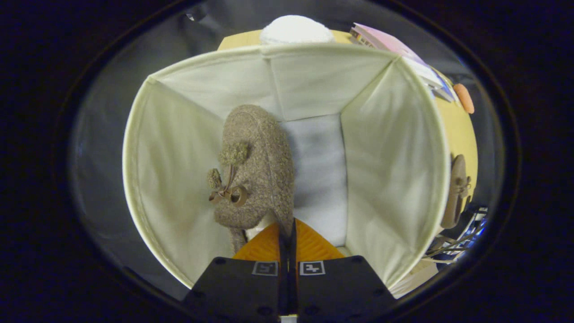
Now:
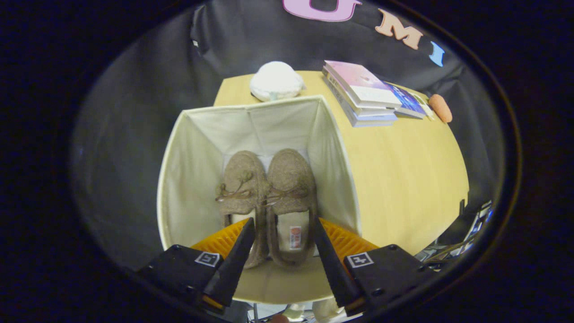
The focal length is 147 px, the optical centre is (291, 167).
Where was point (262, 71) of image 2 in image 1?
[276, 22]
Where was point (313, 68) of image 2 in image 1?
[338, 29]
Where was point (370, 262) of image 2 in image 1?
on the gripper
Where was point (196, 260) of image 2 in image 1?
on the gripper
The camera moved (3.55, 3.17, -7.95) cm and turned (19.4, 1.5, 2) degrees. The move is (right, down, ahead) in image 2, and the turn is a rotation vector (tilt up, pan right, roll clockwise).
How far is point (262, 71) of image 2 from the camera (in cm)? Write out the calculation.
Match in image 1: (276, 22)
Lens distortion: too large to triangulate
Depth ≈ 32.0 cm
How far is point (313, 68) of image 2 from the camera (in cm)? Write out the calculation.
Match in image 1: (338, 29)
Lens distortion: too large to triangulate
Depth ≈ 53.4 cm
